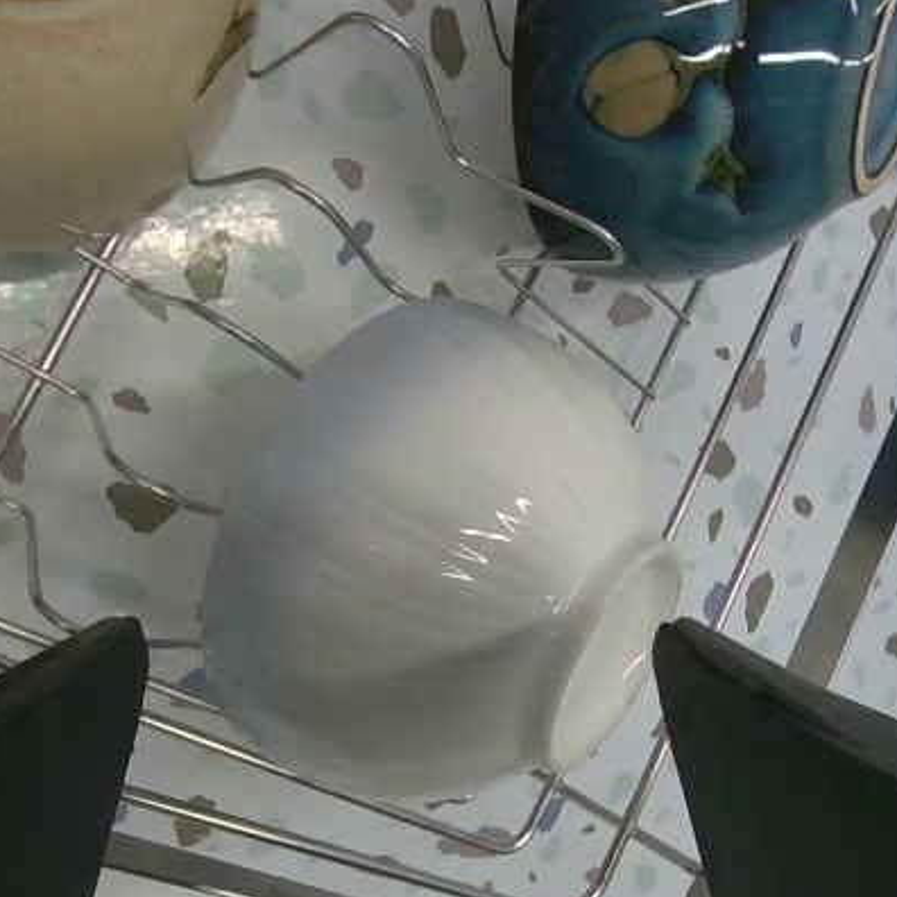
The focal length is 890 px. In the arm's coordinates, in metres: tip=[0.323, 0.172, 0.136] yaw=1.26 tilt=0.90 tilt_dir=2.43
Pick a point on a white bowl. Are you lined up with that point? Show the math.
White bowl: at (445, 578)
Going straight down, the gripper lands at: (364, 631)
Gap right in the image: about 0.014 m
Gap up in the image: about 0.010 m
Image right, in the arm's axes = (cos(yaw), sin(yaw)) = (cos(1.26), sin(1.26)) = (0.306, 0.952)
Image up, in the arm's axes = (-sin(yaw), cos(yaw)) = (-0.952, 0.306)
Move = gap right * image right + gap up * image up = 0.014 * (0.306, 0.952) + 0.010 * (-0.952, 0.306) = (-0.005, 0.016) m
Target = tip + move = (0.323, 0.172) + (-0.005, 0.016) = (0.318, 0.188) m
Length of the move = sqrt((-0.005)^2 + 0.016^2) = 0.017 m
Lined up (within 0.02 m)? 0.017 < 0.02, so yes
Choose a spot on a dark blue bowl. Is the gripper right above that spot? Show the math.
Dark blue bowl: at (696, 114)
Going straight down, the gripper lands at: (364, 631)
Gap right in the image: about 0.077 m
Gap up in the image: about 0.104 m
Image right, in the arm's axes = (cos(yaw), sin(yaw)) = (cos(1.26), sin(1.26)) = (0.306, 0.952)
Image up, in the arm's axes = (-sin(yaw), cos(yaw)) = (-0.952, 0.306)
Move = gap right * image right + gap up * image up = 0.077 * (0.306, 0.952) + 0.104 * (-0.952, 0.306) = (-0.075, 0.105) m
Target = tip + move = (0.323, 0.172) + (-0.075, 0.105) = (0.248, 0.277) m
Length of the move = sqrt((-0.075)^2 + 0.105^2) = 0.129 m
Lined up (within 0.02 m)? 0.129 >= 0.02, so no
